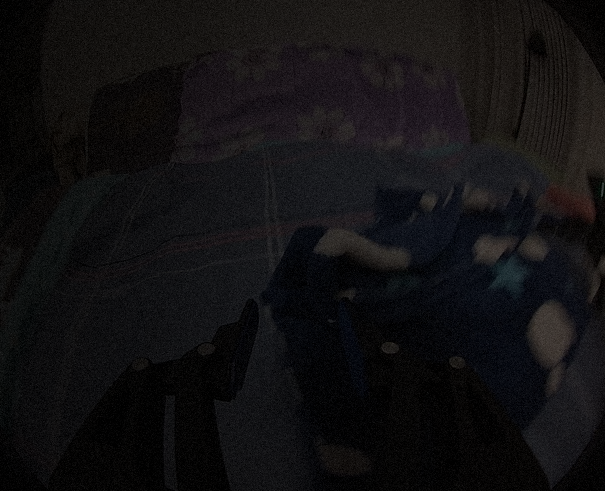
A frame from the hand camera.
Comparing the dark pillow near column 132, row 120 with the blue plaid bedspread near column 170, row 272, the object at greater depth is the dark pillow.
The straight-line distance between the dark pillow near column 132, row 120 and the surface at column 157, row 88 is 17.9 cm.
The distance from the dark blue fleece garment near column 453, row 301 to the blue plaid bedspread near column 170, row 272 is 30.6 cm.
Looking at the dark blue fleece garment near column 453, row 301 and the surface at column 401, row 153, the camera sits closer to the dark blue fleece garment near column 453, row 301.
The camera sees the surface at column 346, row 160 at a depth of 55.0 cm.
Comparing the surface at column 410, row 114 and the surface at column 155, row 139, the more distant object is the surface at column 410, row 114.
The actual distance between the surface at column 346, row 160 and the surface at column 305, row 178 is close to 13.0 cm.
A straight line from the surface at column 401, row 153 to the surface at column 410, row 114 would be 43.9 cm long.
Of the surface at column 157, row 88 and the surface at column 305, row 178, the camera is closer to the surface at column 305, row 178.
